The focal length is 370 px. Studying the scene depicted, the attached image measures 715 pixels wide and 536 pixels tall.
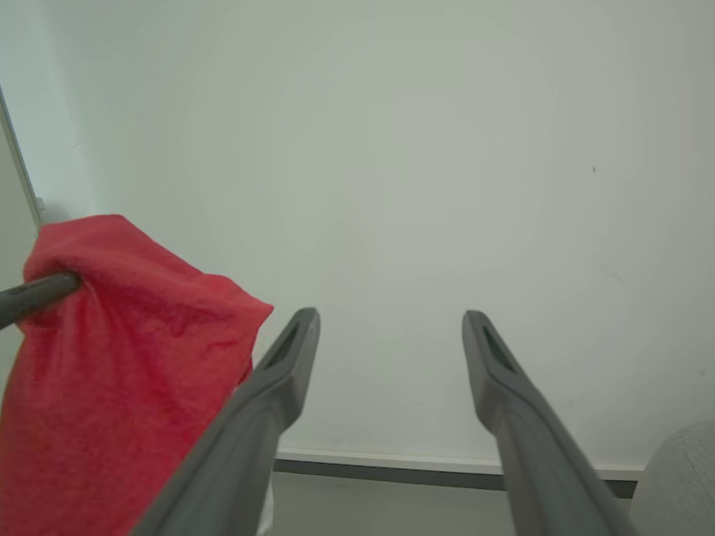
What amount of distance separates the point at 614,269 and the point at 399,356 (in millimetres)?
397

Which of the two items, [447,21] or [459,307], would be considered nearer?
[447,21]

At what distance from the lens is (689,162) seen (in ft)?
1.49

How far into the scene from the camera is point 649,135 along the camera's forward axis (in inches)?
18.38

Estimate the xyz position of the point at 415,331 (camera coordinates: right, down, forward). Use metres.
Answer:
(0.109, 0.119, 0.671)

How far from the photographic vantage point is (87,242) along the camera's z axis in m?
0.23

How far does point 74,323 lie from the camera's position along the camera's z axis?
0.685ft

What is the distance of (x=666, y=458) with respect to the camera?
32.7 centimetres

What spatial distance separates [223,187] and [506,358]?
2.458ft

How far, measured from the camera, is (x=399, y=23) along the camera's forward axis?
56.0 centimetres

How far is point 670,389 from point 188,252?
3.111 ft

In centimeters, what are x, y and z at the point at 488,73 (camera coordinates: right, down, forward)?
(18.9, -28.3, 53.0)

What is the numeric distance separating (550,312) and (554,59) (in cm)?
37.4

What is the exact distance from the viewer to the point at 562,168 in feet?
1.70

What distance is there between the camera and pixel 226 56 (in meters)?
0.68

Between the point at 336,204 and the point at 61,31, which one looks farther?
the point at 61,31

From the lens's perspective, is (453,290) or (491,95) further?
(453,290)

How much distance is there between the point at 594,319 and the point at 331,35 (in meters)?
0.62

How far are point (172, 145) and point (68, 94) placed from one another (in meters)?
0.28

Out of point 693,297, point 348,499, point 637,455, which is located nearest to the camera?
point 693,297

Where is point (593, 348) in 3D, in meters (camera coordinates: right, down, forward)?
(0.390, 0.133, 0.557)

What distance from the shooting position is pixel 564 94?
49.7cm

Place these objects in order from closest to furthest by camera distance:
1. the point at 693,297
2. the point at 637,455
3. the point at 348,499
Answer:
the point at 693,297 < the point at 637,455 < the point at 348,499
